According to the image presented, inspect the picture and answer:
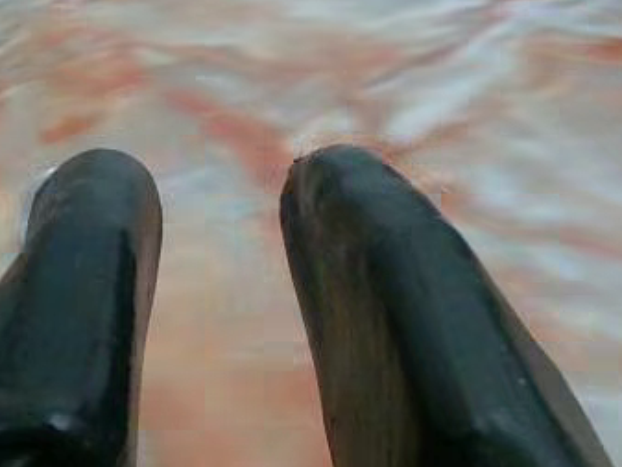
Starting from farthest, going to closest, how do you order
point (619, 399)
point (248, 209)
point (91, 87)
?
point (91, 87) > point (248, 209) > point (619, 399)

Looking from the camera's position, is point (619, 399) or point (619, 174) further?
point (619, 174)

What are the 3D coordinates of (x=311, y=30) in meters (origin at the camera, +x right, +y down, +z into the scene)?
(-0.002, -0.110, 0.410)

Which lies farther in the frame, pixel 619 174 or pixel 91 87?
pixel 91 87

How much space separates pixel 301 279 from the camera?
10.3cm

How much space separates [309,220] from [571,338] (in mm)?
151

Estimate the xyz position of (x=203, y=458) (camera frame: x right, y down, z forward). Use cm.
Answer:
(-2.7, 5.6, 18.1)

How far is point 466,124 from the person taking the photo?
32.3 cm

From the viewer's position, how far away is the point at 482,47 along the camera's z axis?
0.387 m

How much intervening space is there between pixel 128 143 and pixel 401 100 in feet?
0.401

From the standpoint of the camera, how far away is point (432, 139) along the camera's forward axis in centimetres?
31.3

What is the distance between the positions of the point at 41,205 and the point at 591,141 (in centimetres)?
27.0

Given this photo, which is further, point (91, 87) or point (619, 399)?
point (91, 87)

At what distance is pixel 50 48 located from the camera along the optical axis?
39.5 cm

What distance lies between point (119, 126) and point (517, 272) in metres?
0.178

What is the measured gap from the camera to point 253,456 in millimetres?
182

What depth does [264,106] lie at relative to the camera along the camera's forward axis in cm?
33.7

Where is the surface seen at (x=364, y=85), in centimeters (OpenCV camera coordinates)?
(2.2, -6.8, 35.3)

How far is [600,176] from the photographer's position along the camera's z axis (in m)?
0.291

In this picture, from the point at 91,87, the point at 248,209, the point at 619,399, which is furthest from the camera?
the point at 91,87

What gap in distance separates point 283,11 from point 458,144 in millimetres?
170

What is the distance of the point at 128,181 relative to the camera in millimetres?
88

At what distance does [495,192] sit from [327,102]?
0.309 ft
